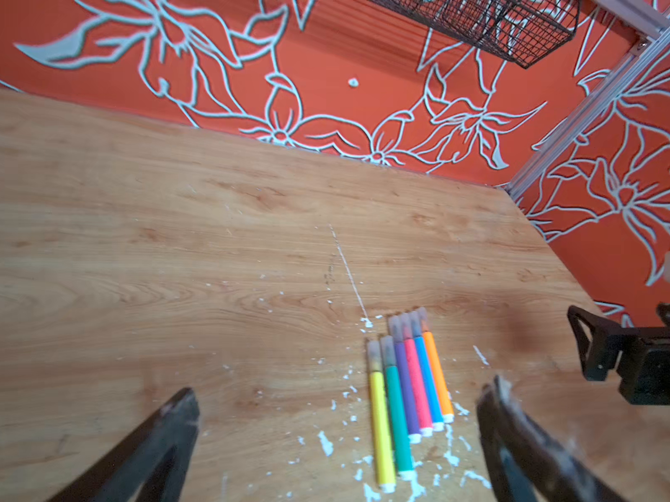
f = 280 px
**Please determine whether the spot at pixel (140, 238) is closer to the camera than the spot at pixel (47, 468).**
no

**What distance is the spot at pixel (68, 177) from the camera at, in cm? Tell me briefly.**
Close to 35.7 cm.

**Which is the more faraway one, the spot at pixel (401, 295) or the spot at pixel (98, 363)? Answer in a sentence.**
The spot at pixel (401, 295) lies farther out.

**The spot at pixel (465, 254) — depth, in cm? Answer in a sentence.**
That's 54.2 cm.

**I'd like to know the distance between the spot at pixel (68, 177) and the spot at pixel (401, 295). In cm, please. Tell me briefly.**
Approximately 47.4 cm.

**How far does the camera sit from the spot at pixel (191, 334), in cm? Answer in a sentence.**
It's about 29.6 cm away.

